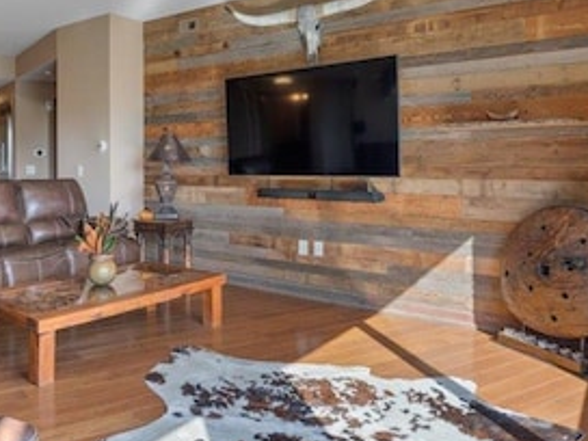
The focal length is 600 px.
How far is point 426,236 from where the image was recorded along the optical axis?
179 inches

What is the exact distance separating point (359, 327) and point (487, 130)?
1.54 m

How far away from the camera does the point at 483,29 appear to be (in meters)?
4.22

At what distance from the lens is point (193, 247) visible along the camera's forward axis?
5775 mm

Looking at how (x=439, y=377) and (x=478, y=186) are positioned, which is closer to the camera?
(x=439, y=377)

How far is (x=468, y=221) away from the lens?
14.4 feet

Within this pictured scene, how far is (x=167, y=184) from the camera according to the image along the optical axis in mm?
5477

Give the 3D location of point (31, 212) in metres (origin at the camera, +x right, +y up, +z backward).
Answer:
(-2.19, 0.05, -4.68)

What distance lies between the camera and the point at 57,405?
2.65 meters

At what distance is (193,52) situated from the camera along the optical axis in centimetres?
557

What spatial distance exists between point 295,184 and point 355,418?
2.68 meters

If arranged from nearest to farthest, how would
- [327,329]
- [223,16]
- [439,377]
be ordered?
[439,377] < [327,329] < [223,16]

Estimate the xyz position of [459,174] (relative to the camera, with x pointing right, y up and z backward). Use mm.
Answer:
(1056, 332, -4380)

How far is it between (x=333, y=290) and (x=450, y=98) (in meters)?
1.70

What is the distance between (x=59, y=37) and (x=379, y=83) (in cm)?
349

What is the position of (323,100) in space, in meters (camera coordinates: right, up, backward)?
(0.20, 0.96, -4.85)

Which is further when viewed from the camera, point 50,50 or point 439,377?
point 50,50

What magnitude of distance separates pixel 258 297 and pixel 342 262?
2.45 feet

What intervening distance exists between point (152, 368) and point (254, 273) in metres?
2.29

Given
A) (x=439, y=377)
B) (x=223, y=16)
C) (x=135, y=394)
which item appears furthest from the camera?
(x=223, y=16)

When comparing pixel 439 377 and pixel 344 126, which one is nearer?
pixel 439 377

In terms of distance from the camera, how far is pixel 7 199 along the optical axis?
451 cm

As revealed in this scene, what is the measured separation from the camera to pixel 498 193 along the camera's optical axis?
167 inches
